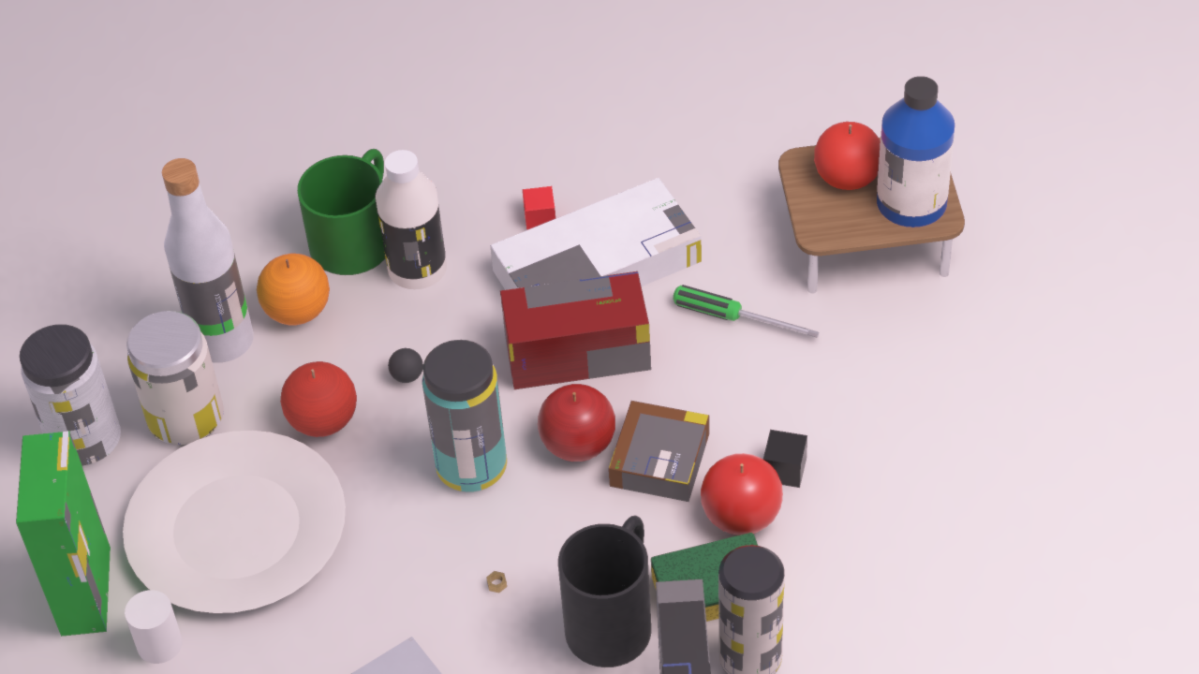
[request] Quick check: width of the jar seen at (174,377)? Answer in a sentence.
[reply] Side to side, the width of the jar seen at (174,377) is about 0.07 meters.
[request] What's the span of the box seen at (576,329) along its longest direction? Answer in a sentence.
[reply] The object referred to as the box seen at (576,329) is roughly 0.13 meters long.
[request] For my lab report, what is the width of the box seen at (576,329)? Answer in a sentence.
[reply] The real width of the box seen at (576,329) is roughly 0.09 meters.
[request] In this image, is the plate narrower than 0.11 meters? (yes/no)
[reply] No.
[request] The cube seen at (539,206) is how far from the jar seen at (174,377)? Answer in a sentence.
[reply] The segment joining the jar seen at (174,377) and the cube seen at (539,206) has a length of 0.41 meters.
[request] Compute the real length of the jar seen at (174,377). Answer in a sentence.
[reply] The estimated length of the jar seen at (174,377) is 0.12 meters.
[request] camera to the cube seen at (539,206) distance pls
Answer in a sentence.
[reply] Looking through the camera, the cube seen at (539,206) is about 2.34 meters away.
